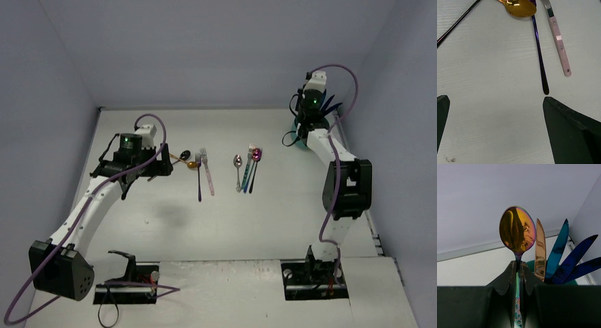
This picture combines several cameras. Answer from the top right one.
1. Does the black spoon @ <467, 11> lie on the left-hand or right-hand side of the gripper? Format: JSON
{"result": "left"}
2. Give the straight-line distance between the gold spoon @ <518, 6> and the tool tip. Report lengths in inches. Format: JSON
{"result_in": 7.9}
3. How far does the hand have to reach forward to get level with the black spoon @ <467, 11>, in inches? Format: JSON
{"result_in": 7.3}
